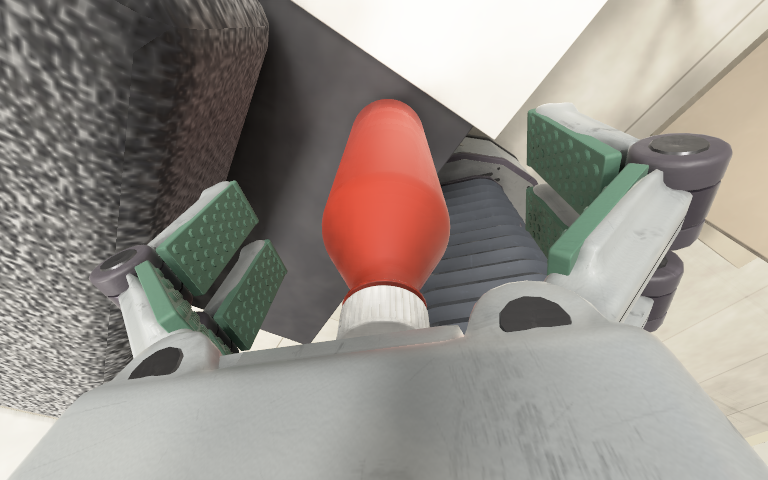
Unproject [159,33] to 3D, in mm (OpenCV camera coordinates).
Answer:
(-96, -88, 130)

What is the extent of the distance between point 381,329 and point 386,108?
0.657 feet

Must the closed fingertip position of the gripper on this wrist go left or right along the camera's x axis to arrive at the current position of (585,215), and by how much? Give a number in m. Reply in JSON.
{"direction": "right", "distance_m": 0.034}

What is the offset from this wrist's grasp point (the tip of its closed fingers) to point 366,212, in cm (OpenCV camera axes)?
(-0.9, 0.3, 0.7)

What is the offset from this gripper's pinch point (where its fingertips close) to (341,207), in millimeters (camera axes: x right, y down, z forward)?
(-21, 0, 15)

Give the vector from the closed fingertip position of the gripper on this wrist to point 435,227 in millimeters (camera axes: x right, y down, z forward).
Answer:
(23, 9, 15)

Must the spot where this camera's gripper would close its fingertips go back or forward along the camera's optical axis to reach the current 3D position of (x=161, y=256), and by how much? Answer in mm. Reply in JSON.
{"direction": "back", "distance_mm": 39}

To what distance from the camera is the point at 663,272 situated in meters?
0.074

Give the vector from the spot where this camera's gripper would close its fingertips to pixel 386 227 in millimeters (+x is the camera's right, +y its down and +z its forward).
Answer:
(0, 9, 2)

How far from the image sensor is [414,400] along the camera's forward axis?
0.105 feet

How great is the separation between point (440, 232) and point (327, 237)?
0.056 m

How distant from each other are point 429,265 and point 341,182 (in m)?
0.061

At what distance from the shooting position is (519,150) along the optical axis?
106.5cm

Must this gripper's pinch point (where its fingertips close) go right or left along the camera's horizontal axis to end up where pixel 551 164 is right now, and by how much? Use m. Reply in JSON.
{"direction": "right", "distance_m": 0.051}

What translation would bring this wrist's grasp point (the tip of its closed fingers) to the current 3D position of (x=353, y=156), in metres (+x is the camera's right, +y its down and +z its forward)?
(-0.019, -0.034, 0.049)

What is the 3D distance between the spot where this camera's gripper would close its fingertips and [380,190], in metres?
0.014

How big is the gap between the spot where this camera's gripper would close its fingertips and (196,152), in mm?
147

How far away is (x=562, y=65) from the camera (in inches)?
35.92

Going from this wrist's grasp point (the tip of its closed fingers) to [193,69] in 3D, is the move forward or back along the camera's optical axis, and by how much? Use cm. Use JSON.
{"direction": "forward", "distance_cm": 2.2}

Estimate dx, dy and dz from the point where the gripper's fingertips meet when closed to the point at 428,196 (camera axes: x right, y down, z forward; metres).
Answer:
(0.020, -0.006, 0.017)
